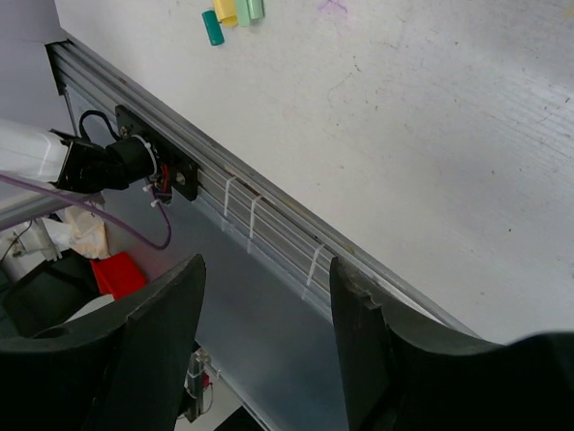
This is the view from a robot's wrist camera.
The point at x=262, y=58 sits 351mm from the camera.
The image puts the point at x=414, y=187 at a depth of 301mm.
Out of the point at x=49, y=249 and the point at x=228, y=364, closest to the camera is the point at x=228, y=364.
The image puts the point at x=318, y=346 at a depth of 503mm.
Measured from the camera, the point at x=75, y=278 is 1778mm away.
